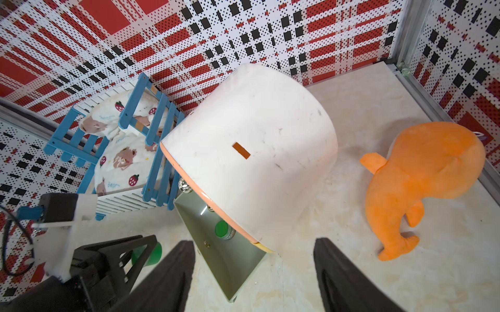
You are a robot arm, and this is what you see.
What is the depth gap between the gripper fingertips and the orange soft toy, along the approach direction only?
0.162 m

Left or right: where is the orange soft toy relative to the jaws?
right

